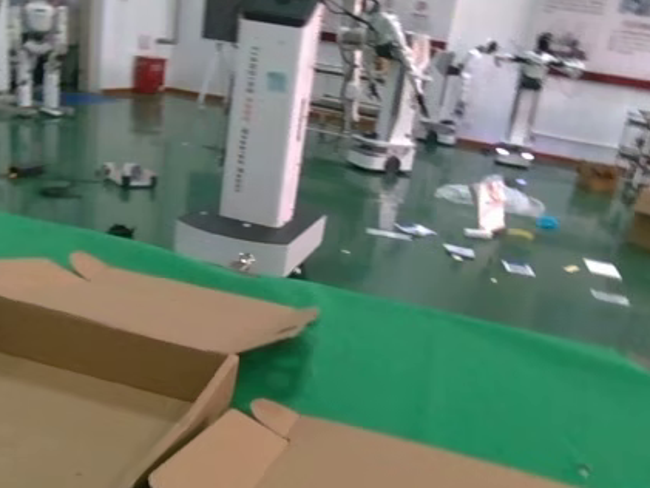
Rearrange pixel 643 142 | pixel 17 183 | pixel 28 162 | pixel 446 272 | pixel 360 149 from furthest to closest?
pixel 643 142, pixel 360 149, pixel 28 162, pixel 17 183, pixel 446 272

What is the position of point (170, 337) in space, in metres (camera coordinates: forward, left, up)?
(0.512, 0.132, -0.080)

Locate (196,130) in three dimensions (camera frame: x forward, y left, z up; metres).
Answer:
(6.263, 1.326, 1.170)

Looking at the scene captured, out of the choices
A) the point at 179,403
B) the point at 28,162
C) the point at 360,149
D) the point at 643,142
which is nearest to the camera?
the point at 179,403

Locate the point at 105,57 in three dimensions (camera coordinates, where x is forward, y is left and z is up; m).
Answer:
(6.674, 2.426, 2.056)

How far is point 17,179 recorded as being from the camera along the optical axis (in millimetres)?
3935

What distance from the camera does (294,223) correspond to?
9.170ft

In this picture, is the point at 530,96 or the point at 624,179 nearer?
the point at 624,179

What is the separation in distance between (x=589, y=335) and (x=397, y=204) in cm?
203.6

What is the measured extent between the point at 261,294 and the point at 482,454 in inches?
13.32

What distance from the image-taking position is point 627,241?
4.488m

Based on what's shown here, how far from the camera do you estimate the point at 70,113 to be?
6.239 m

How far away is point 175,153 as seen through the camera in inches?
206.20

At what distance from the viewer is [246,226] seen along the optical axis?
2662mm

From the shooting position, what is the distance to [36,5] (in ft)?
19.101

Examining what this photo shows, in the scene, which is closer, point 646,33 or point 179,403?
point 179,403

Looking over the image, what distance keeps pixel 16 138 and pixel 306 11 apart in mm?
3511

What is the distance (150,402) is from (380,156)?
5.033 meters

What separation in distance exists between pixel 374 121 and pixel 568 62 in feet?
8.171

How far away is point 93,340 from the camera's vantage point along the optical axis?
0.510 meters

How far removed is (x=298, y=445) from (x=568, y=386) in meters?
0.328

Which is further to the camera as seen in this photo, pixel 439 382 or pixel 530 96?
pixel 530 96

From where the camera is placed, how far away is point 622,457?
51.9 cm
